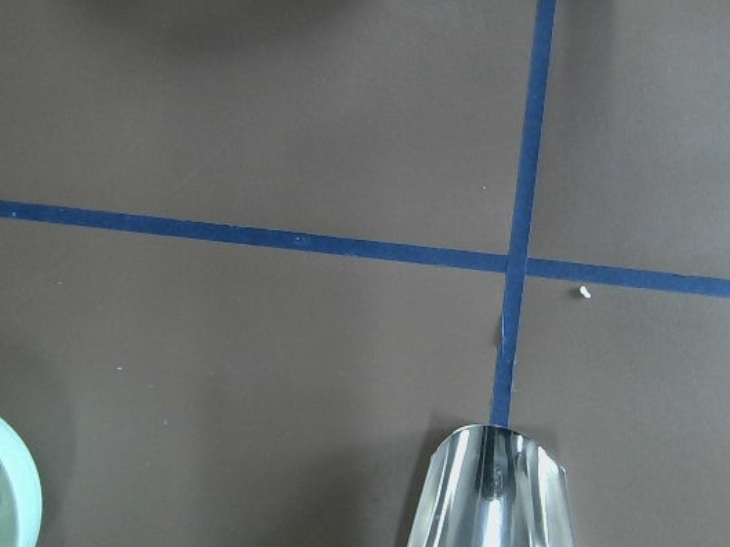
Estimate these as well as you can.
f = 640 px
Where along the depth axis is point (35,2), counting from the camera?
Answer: 369 mm
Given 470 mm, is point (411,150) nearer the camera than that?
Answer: Yes
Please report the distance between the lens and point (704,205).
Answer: 342 mm
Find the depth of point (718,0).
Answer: 342 mm
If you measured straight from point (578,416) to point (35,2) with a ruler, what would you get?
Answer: 388 mm
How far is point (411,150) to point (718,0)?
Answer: 187 mm
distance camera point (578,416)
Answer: 347 mm
